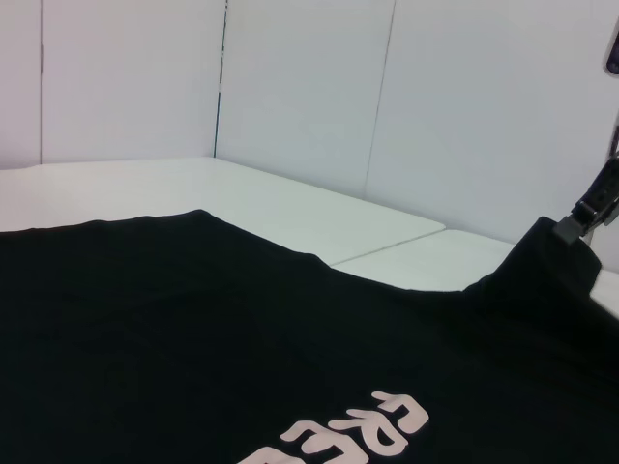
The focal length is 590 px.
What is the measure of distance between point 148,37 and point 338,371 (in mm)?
817

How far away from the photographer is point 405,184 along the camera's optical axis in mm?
1004

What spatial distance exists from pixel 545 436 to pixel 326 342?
180 millimetres

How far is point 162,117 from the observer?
1128 mm

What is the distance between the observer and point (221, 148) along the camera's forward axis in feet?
4.070

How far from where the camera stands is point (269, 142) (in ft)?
3.815

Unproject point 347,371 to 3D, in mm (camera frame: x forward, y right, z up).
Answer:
(457, 35, -105)

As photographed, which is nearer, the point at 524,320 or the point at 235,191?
the point at 524,320

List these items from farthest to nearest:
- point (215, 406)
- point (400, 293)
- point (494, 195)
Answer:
point (494, 195) > point (400, 293) > point (215, 406)

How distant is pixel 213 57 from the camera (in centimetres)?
117.8

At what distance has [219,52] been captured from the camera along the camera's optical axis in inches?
46.65

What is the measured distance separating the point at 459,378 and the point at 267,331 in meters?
0.162

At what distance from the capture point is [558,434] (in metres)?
0.409

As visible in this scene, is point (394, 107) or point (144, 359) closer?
point (144, 359)

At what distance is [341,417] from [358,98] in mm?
736

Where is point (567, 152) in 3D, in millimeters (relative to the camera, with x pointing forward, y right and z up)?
(845, 375, 119)

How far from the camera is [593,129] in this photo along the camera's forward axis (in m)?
0.820

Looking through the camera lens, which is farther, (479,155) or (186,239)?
(479,155)

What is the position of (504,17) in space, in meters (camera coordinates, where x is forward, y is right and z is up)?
(0.870, 0.294, 0.319)

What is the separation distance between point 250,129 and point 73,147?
33.9 centimetres

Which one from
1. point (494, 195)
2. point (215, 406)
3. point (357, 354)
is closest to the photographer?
point (215, 406)

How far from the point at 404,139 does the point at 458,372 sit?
585 millimetres

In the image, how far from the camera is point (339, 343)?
1.645 ft
